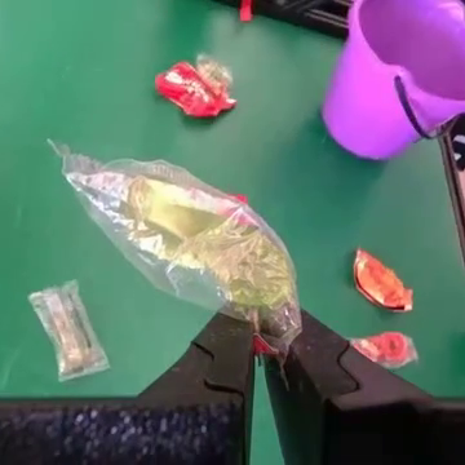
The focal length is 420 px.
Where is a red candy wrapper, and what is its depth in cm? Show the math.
Pixel: (379, 284)
Opposite edges: (355, 260), (406, 311)
Size in pixels = √((406 - 355)² + (311 - 260)²) = 72 px
Physical size ≈ 7.1 cm
Distance = focal length × physical size / size in pixels = 420 × 7.1 / 72 = 41.4 cm
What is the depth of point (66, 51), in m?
0.462
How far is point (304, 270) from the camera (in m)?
0.420
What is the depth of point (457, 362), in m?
0.420
